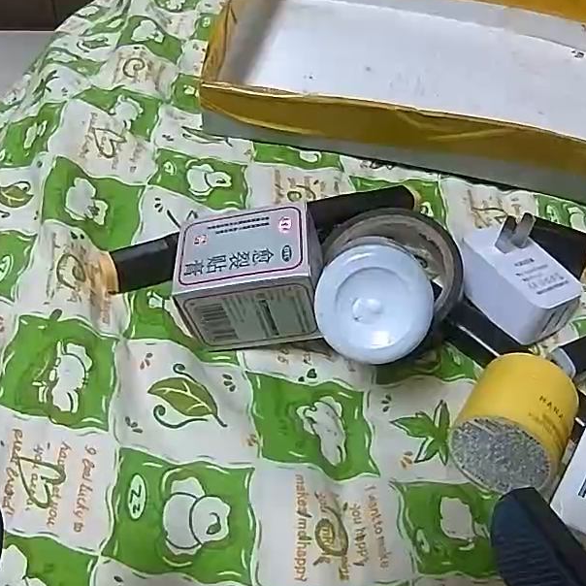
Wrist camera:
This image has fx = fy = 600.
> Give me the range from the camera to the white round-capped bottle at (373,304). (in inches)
6.4 inches
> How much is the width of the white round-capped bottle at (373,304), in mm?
34 millimeters
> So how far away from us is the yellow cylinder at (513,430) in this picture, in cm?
16.9 centimeters
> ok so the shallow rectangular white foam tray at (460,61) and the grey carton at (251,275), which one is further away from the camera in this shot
The shallow rectangular white foam tray
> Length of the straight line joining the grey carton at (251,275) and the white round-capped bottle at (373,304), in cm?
4.1 centimeters
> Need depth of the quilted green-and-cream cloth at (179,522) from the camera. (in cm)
17.2 centimeters
